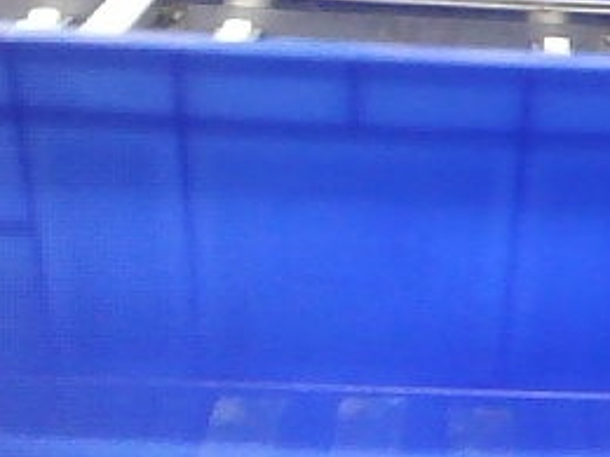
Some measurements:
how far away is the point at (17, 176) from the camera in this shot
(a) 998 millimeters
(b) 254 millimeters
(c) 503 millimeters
(c)
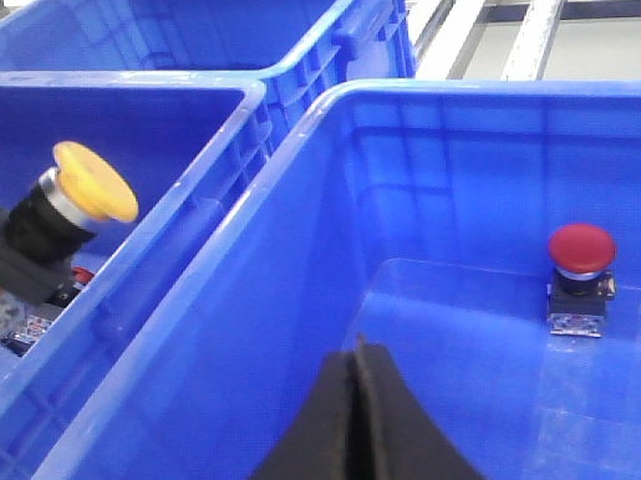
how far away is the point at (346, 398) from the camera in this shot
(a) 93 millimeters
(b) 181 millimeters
(a)
